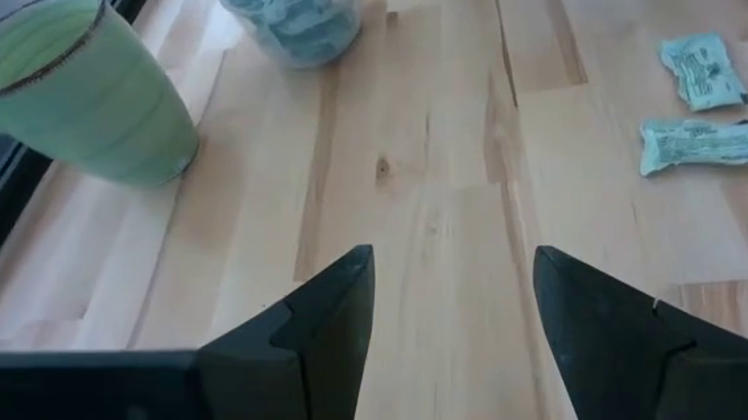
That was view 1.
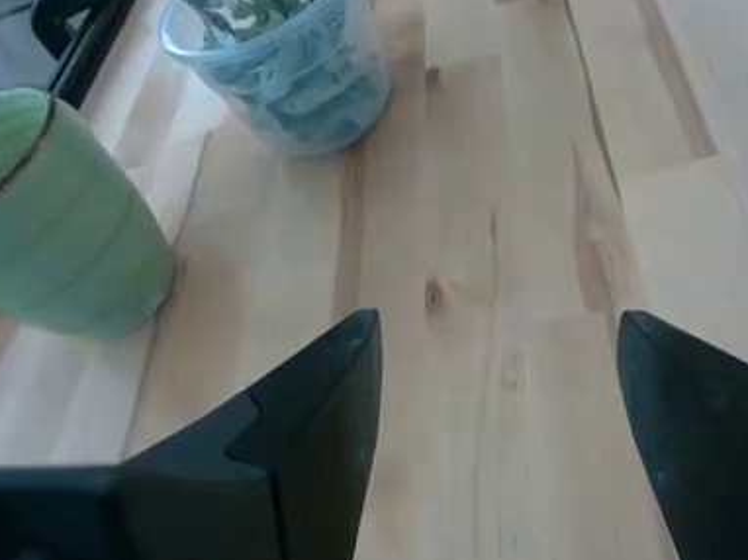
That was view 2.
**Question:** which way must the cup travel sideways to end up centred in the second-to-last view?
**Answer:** right

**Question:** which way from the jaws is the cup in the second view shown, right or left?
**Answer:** left

